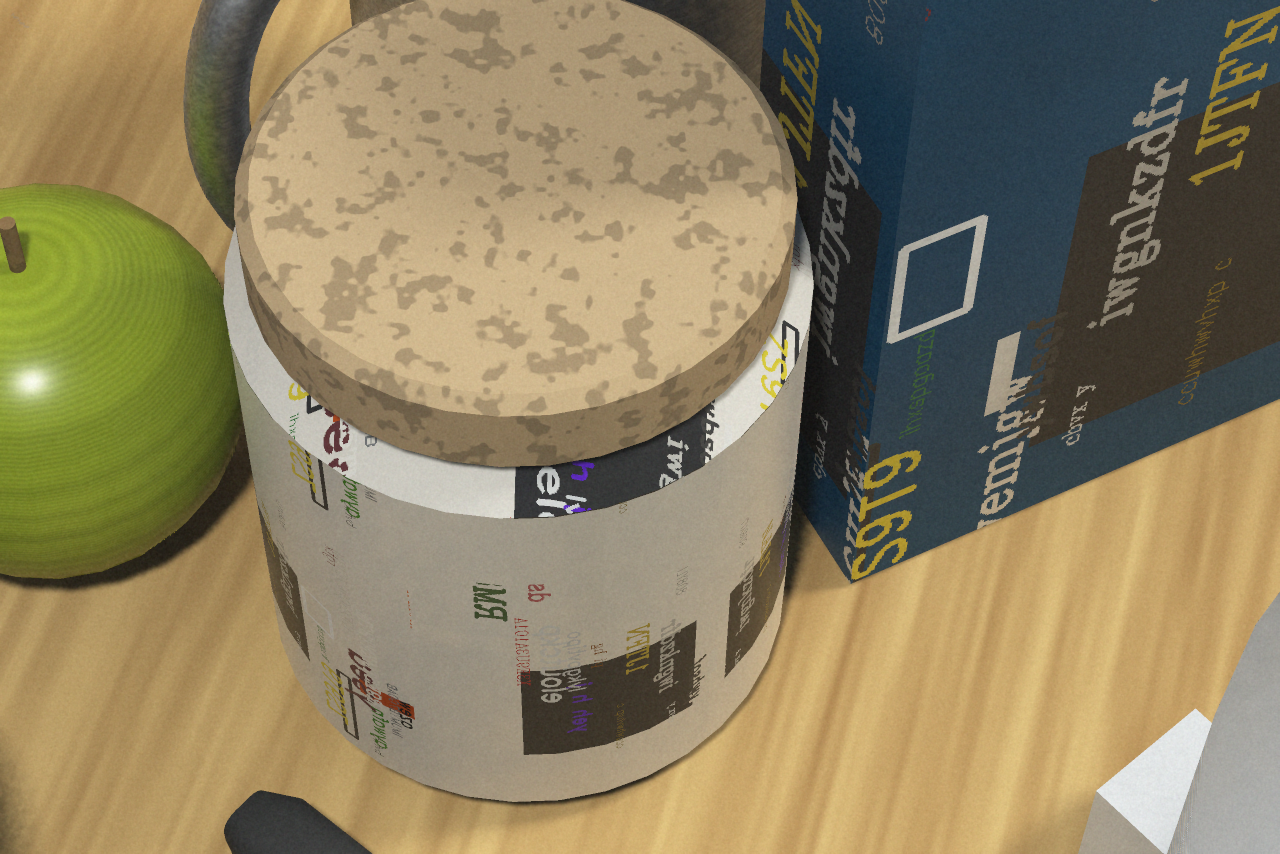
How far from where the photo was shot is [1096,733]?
0.455 m

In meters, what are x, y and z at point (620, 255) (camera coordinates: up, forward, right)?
(0.022, 0.377, -0.003)

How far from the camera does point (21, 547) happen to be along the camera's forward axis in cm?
43.9

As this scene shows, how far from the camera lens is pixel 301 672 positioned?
446mm

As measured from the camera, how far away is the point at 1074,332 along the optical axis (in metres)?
0.441

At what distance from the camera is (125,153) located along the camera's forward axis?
0.521 meters

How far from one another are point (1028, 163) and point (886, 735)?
101mm

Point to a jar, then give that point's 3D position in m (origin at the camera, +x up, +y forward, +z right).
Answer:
[521, 386], at (0.005, 0.365, -0.015)

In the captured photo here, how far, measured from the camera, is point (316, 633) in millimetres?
426

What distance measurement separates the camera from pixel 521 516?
37.7 cm

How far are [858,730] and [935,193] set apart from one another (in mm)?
99

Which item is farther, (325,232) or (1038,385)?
(1038,385)

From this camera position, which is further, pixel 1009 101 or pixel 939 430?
pixel 939 430

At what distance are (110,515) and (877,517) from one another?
11.8cm

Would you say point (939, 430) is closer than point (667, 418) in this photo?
No

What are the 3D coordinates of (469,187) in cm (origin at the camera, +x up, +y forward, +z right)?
(3.1, 38.3, -2.2)

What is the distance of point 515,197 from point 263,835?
0.355ft

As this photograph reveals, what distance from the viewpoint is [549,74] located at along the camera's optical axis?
0.395 meters
